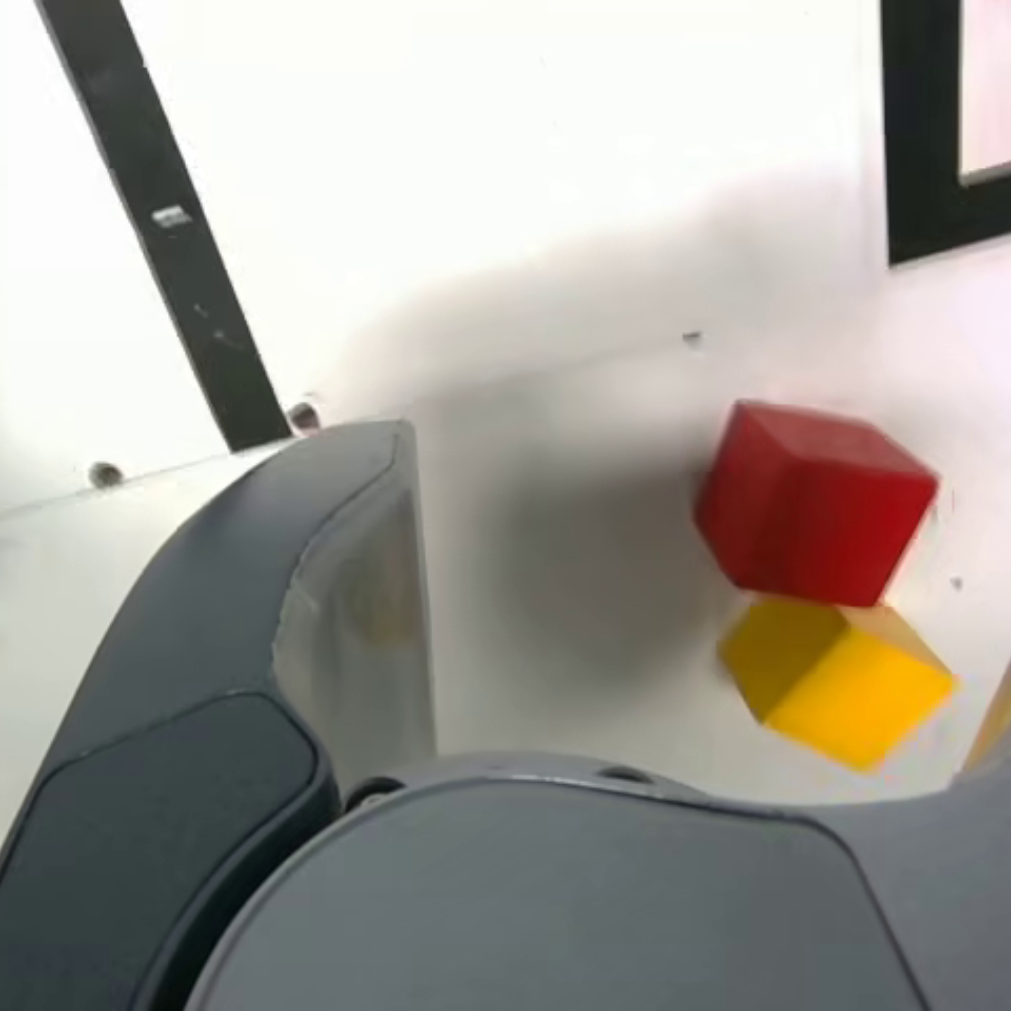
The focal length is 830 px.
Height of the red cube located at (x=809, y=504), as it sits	0.044 metres
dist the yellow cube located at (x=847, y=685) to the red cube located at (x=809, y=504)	0.061 metres
